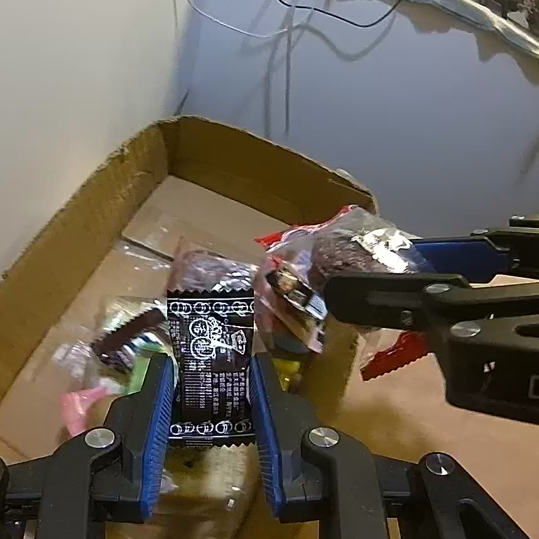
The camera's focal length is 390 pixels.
Q1. Give your best guess for how wide the black snack packet at pixel x=210, y=325 is. Use inches.
A1. 0.8

Q2. The black snack packet at pixel x=210, y=325 and the cardboard box at pixel x=195, y=177: distance? Use inches.
A2. 8.2

